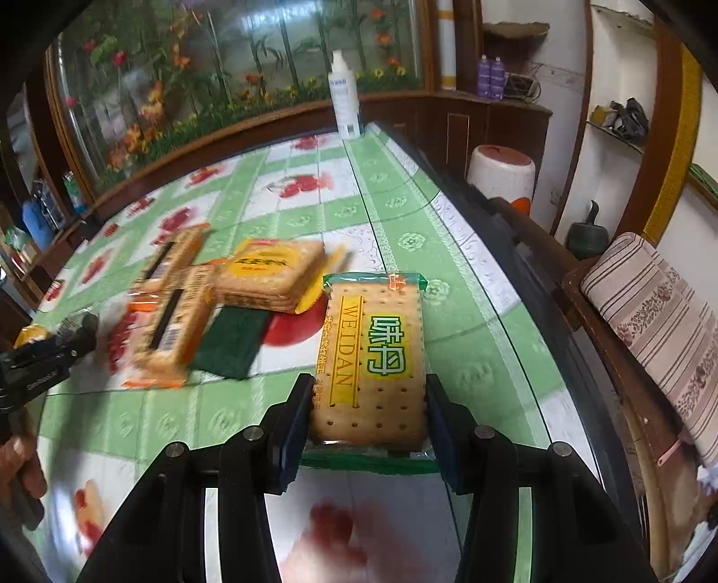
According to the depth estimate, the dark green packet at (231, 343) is 16.7 cm from the camera.
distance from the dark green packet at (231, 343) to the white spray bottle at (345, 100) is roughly 42.5 cm
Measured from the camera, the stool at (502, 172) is 84.0 cm away.
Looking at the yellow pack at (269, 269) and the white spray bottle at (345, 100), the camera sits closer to the yellow pack.
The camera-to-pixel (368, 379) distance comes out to 10.8 cm.
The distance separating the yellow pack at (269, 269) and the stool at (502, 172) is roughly 99.2 cm.
